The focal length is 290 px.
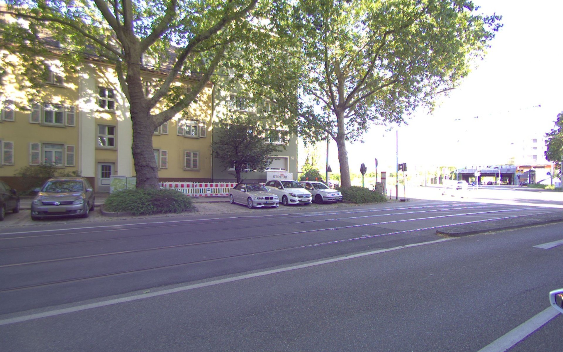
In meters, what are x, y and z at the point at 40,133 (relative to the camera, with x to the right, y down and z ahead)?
(-17.76, -3.12, 21.10)

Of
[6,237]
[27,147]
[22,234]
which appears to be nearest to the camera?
[6,237]

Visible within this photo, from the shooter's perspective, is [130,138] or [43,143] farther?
[43,143]

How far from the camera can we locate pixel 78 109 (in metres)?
22.3

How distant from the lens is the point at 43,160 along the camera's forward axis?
20.5 metres

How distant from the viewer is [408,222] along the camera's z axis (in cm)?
943

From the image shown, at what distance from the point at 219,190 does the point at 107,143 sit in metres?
13.1

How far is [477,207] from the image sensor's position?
586 inches

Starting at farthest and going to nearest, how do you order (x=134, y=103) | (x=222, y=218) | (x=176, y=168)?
(x=176, y=168)
(x=134, y=103)
(x=222, y=218)

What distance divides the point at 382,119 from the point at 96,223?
23.9 meters

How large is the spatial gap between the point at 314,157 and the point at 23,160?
179ft

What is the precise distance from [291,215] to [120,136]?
19136 millimetres

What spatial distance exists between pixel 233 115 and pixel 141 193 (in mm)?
16889

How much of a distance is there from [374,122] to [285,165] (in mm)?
10519

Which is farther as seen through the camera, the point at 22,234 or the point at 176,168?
the point at 176,168

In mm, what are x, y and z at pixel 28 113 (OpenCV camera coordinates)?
(-18253, -4410, 20680)

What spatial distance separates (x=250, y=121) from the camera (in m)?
25.1

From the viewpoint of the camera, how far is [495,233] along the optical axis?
7.91 meters

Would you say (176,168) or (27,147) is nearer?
(27,147)

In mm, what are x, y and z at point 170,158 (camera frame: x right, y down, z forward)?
(-10171, -1685, 26035)

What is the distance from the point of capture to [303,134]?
2412cm

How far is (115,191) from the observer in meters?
13.6

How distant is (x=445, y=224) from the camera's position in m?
9.18
